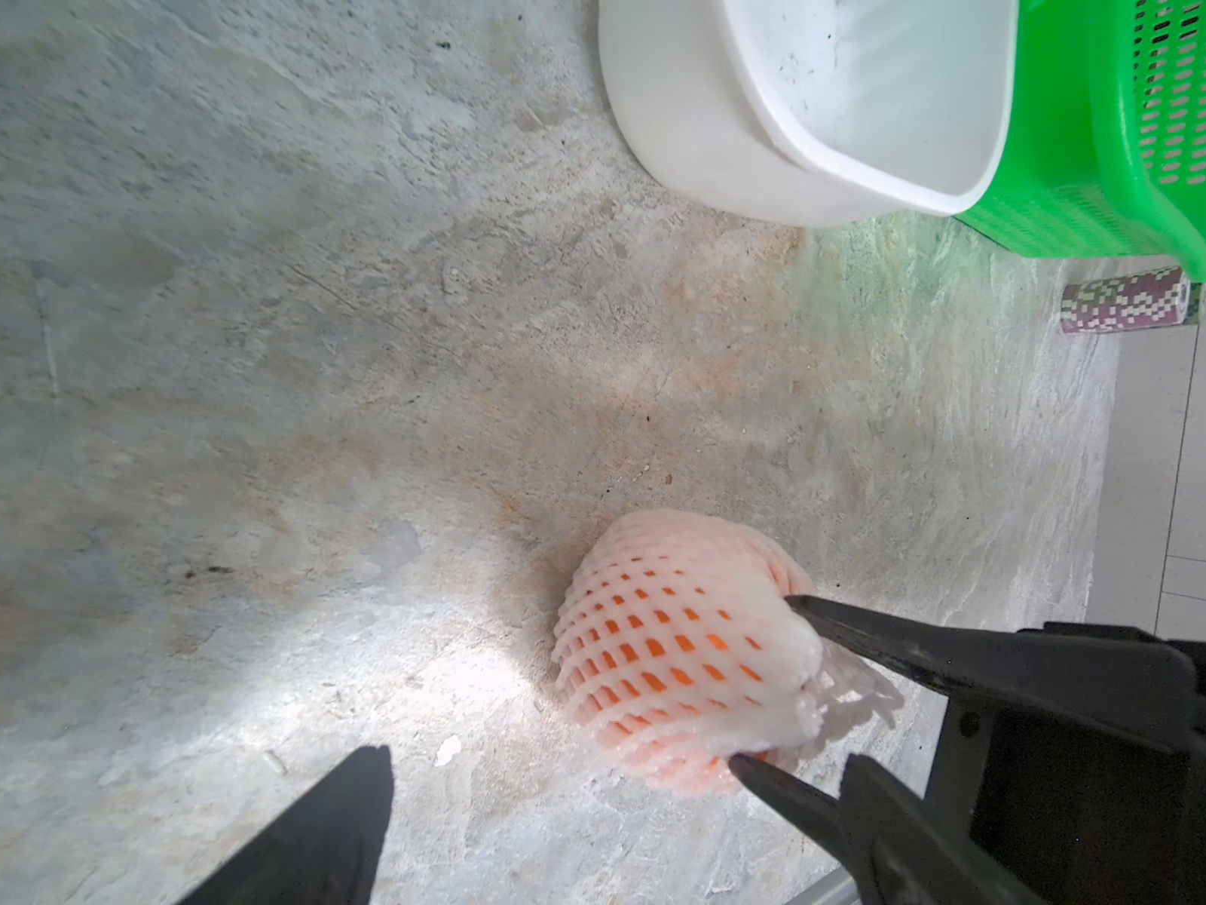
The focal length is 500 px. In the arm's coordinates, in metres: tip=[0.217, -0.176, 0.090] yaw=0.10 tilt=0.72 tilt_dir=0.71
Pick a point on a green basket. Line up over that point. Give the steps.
Green basket: pixel (1122, 174)
Spot straight below the gripper: (477, 630)
Error right in the image ≈ 0.209 m
Error up in the image ≈ 0.146 m
Image right, in the arm's axes = (cos(yaw), sin(yaw)) = (cos(0.10), sin(0.10)) = (0.995, 0.100)
Image up, in the arm's axes = (-sin(yaw), cos(yaw)) = (-0.100, 0.995)
Move = error right × image right + error up × image up = 0.209 × (0.995, 0.100) + 0.146 × (-0.100, 0.995) = (0.193, 0.166) m
New position = tip + move = (0.217, -0.176) + (0.193, 0.166) = (0.410, -0.010) m
Distance to move = √(0.193² + 0.166²) = 0.255 m
Already lined up (within 0.02 m)? 0.255 ≥ 0.02, so no
